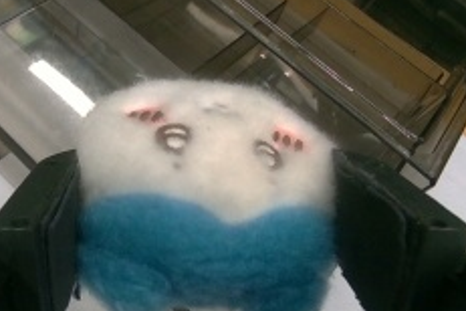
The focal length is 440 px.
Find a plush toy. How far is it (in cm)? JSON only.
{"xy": [206, 184], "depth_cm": 7.5}
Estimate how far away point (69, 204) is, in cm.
8.0
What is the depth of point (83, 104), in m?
0.240
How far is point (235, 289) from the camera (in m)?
0.073
